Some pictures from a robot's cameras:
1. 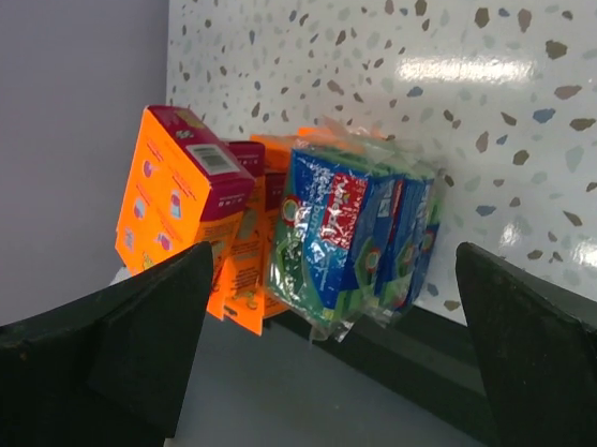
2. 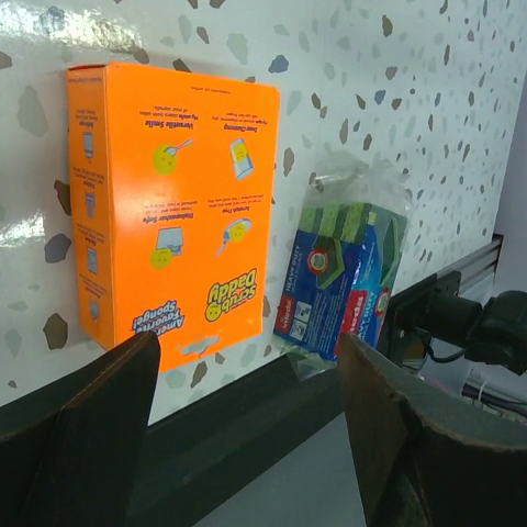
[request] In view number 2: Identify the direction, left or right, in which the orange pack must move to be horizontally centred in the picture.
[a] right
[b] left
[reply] [a] right
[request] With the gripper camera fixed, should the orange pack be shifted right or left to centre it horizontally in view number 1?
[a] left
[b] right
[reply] [b] right
